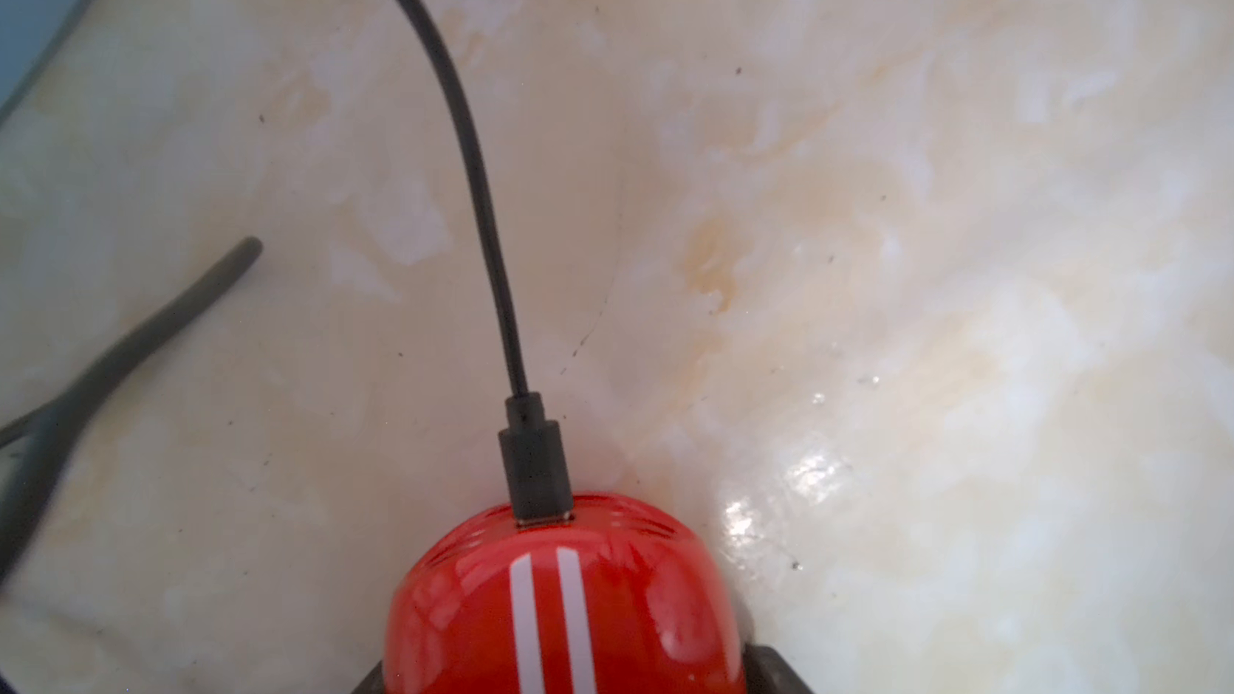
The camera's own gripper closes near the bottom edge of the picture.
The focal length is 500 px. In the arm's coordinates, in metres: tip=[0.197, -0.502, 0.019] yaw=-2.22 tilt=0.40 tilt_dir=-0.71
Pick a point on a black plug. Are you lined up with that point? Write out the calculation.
Black plug: pixel (535, 472)
Going straight down, the gripper lands at: (570, 687)
Offset right in the picture ≈ -0.006 m
Offset up in the picture ≈ 0.042 m
Picture right, in the arm's axes = (cos(yaw), sin(yaw)) = (cos(-2.22), sin(-2.22)) = (-0.605, -0.797)
Picture up, in the arm's axes = (-sin(yaw), cos(yaw)) = (0.797, -0.605)
Move = offset right × picture right + offset up × picture up = -0.006 × (-0.605, -0.797) + 0.042 × (0.797, -0.605) = (0.037, -0.021) m
New position = tip + move = (0.197, -0.502) + (0.037, -0.021) = (0.234, -0.523) m
Length of the move = √(0.037² + (-0.021)²) = 0.043 m
Lined up (within 0.02 m)? 0.043 ≥ 0.02, so no
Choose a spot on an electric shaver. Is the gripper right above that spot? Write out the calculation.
Electric shaver: pixel (566, 671)
Going straight down, the gripper lands at: (570, 687)
Offset right in the picture ≈ -0.001 m
Offset up in the picture ≈ 0.019 m
Picture right, in the arm's axes = (cos(yaw), sin(yaw)) = (cos(-2.22), sin(-2.22)) = (-0.605, -0.797)
Picture up, in the arm's axes = (-sin(yaw), cos(yaw)) = (0.797, -0.605)
Move = offset right × picture right + offset up × picture up = -0.001 × (-0.605, -0.797) + 0.019 × (0.797, -0.605) = (0.016, -0.011) m
New position = tip + move = (0.197, -0.502) + (0.016, -0.011) = (0.213, -0.513) m
Length of the move = √(0.016² + (-0.011)²) = 0.019 m
Lined up (within 0.02 m)? 0.019 < 0.02, so yes
